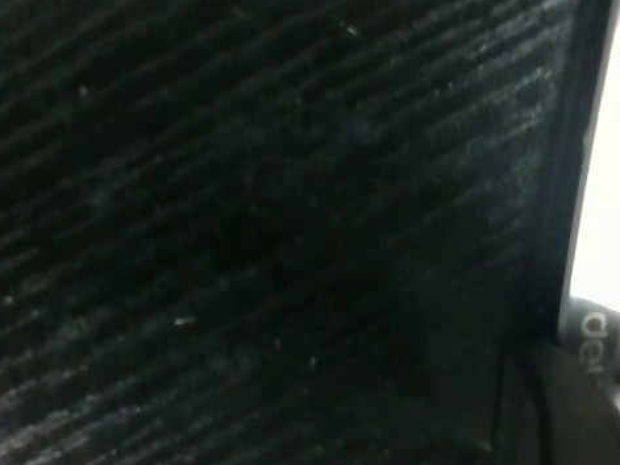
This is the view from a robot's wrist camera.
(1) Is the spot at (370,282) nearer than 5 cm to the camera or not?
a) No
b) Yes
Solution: a
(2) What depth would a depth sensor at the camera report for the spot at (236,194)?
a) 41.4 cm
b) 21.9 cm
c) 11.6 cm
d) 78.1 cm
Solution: c
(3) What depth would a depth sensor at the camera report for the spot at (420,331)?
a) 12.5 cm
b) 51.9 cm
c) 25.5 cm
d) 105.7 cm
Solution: a
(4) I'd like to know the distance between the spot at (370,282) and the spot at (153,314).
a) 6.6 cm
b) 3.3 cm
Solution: b
